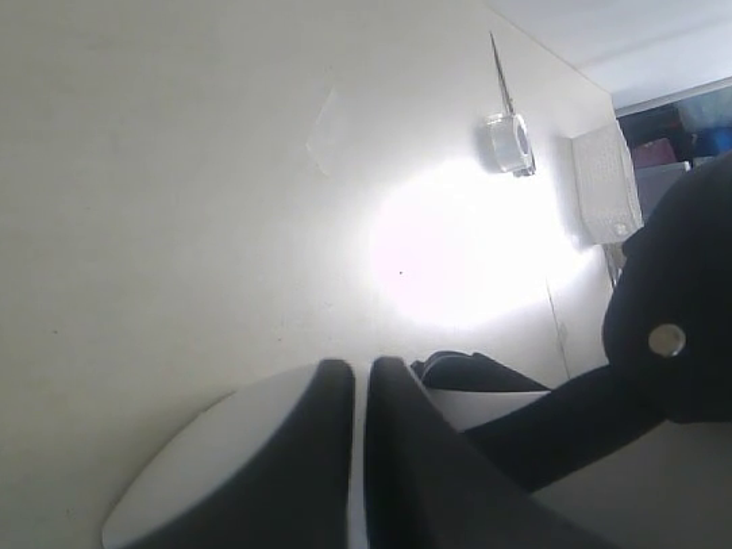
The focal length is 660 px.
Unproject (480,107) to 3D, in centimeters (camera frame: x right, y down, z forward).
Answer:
(14.0, -20.4, 80.9)

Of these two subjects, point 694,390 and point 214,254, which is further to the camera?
point 214,254

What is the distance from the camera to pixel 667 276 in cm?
18.0

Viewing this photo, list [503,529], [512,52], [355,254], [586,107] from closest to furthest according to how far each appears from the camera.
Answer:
[503,529], [355,254], [512,52], [586,107]

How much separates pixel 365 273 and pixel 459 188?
0.783 ft

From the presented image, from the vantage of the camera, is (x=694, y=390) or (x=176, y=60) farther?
(x=176, y=60)

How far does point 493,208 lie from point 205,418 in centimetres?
52.6

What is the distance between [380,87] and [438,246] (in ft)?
0.496

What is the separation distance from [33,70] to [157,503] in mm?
190

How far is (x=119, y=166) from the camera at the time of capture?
0.318m

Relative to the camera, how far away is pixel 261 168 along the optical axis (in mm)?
412

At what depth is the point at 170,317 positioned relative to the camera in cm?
32.4

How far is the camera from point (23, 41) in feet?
0.951

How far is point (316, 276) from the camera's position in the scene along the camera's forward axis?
1.428ft

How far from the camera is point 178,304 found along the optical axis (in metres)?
0.331

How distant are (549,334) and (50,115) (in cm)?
66.2

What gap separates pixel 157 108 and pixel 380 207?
0.727ft

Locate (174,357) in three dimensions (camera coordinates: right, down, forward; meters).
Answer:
(-0.091, 0.040, 0.321)

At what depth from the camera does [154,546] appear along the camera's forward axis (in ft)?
0.197

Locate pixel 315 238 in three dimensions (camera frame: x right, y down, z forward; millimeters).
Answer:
(-34, -24, 444)

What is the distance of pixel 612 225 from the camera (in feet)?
3.903

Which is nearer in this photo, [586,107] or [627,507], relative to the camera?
[627,507]

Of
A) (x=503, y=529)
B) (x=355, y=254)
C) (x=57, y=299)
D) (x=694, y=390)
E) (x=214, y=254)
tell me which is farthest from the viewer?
(x=355, y=254)
